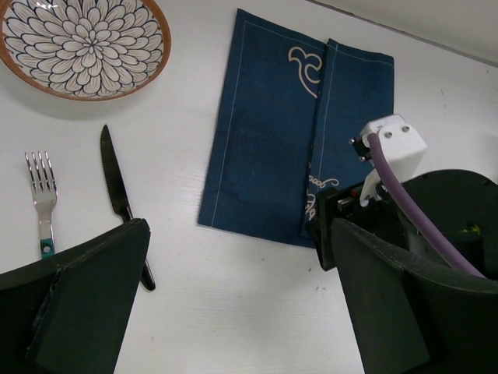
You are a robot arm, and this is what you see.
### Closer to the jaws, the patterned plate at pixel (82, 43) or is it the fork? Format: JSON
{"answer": "fork"}

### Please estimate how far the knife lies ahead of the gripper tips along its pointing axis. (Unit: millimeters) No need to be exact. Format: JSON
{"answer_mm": 153}

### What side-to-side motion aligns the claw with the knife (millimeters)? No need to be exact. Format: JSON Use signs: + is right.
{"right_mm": -156}

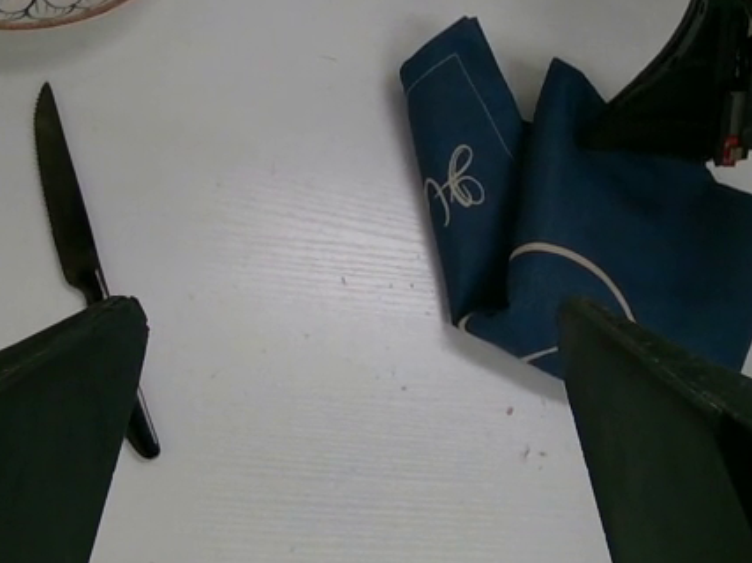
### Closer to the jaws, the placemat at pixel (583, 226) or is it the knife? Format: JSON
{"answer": "knife"}

